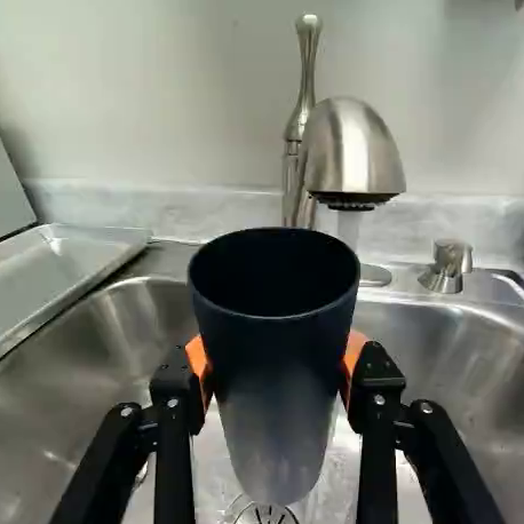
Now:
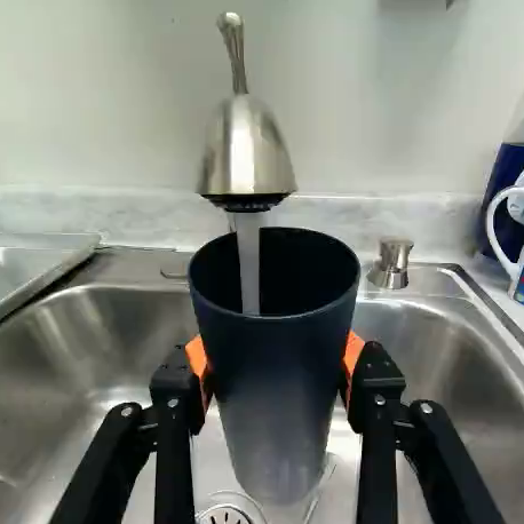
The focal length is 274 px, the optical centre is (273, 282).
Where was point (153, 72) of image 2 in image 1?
[213, 72]
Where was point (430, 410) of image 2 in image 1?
on the gripper
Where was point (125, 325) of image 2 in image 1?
[175, 317]
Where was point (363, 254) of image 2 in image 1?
[411, 257]
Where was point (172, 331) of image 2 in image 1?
hidden
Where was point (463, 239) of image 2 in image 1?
[518, 245]
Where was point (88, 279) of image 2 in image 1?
[141, 272]
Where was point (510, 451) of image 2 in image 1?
out of view
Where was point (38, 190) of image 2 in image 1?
[94, 185]
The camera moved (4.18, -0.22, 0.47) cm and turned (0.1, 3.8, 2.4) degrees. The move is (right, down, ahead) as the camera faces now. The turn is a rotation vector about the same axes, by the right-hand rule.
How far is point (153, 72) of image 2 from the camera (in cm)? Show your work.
Same point in image 1: (213, 72)
Lens distortion: small
With the camera's turn undone = (213, 72) rotated by (-0.1, -3.8, -2.4) degrees = (185, 72)
Parallax in x = 185 - 153 = 32 px
Pixels from centre = 185 - 273 = -88 px
Depth = (focal length * move right - pixels from centre * move ahead) / parallax = (274 * 4.18 - (-88) * 0.47) / 32 = (1145.32 - (-41.36)) / 32 = 1186.68 / 32 = 37.1 cm
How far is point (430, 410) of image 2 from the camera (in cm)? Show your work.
Same point in image 1: it moves with the camera, so can't triangulate
Depth ≈ 11.8 cm
